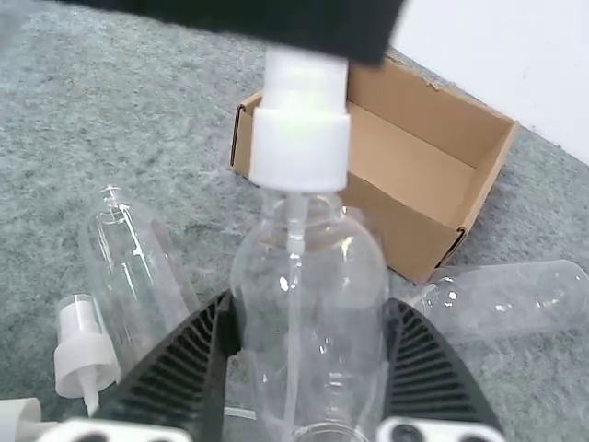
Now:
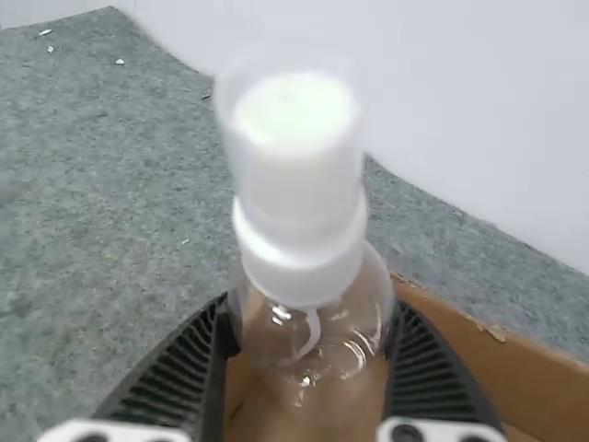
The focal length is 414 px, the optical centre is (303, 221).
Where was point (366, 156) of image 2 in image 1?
hidden
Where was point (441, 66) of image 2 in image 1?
out of view
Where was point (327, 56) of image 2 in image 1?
out of view
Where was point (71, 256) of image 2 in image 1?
[211, 50]
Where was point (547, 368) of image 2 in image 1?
[458, 104]
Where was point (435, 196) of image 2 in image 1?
[422, 66]
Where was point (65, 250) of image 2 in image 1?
[207, 47]
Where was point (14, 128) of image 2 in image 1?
out of view
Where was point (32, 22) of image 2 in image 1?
out of view
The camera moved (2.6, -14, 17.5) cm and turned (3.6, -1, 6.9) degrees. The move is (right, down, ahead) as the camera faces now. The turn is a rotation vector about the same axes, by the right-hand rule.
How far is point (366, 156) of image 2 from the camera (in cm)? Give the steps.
Same point in image 1: hidden, so can't triangulate
Estimated depth ~ 31.4 cm
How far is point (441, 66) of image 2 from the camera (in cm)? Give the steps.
Same point in image 1: out of view, so can't triangulate
Estimated depth ~ 24.7 cm
